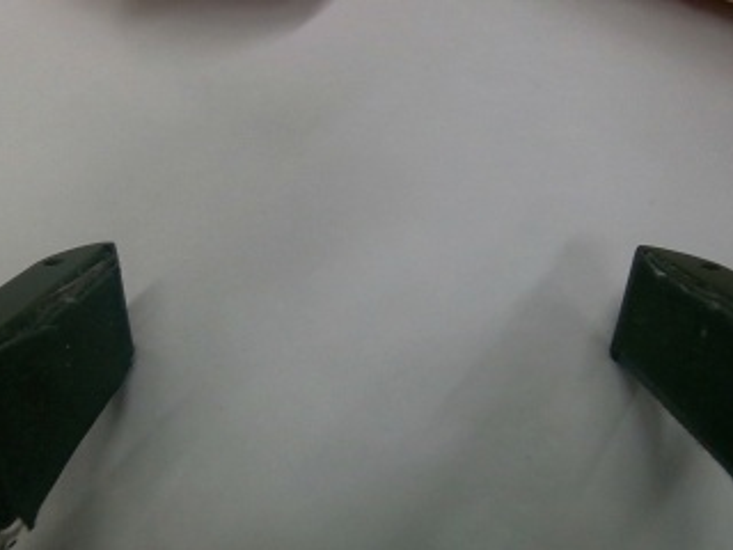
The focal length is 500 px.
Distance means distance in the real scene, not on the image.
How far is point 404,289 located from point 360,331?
1.2cm

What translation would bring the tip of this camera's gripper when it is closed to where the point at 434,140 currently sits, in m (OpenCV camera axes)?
(0.012, -0.037, 0.002)

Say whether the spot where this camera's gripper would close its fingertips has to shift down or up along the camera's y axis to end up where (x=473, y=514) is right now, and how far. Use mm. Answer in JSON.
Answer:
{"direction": "down", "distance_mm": 34}

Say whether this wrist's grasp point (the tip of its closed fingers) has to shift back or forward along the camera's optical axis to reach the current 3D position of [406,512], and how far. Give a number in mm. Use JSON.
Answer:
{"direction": "back", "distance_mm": 29}

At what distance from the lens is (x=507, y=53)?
13.0 centimetres

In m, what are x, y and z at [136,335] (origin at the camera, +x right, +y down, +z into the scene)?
(-0.044, 0.012, 0.092)

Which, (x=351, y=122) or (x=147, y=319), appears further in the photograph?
(x=351, y=122)

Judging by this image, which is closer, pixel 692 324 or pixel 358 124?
pixel 692 324

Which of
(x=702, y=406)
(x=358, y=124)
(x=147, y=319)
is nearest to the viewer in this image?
(x=702, y=406)

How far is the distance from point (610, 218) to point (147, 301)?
0.325ft

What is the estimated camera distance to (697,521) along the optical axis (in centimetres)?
8.6

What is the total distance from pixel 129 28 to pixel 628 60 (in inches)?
5.11

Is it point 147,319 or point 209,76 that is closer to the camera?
point 147,319

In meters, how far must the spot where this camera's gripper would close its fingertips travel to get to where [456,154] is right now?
0.04

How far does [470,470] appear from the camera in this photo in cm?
8.7

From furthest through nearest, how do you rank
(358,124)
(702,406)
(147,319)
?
1. (358,124)
2. (147,319)
3. (702,406)

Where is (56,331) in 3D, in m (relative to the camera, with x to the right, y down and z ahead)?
(-0.040, 0.007, 0.062)

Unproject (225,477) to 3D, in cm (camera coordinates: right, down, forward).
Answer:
(-2.4, 3.5, 8.3)

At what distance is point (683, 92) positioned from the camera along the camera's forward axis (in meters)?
0.13

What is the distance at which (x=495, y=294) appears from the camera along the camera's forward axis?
0.10m

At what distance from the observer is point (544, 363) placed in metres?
0.10

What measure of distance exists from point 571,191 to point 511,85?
0.03 meters

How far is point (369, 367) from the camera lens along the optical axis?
9.3 centimetres

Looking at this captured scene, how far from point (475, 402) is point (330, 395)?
0.03 metres

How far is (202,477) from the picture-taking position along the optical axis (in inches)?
3.25

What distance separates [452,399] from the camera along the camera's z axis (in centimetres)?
9.2
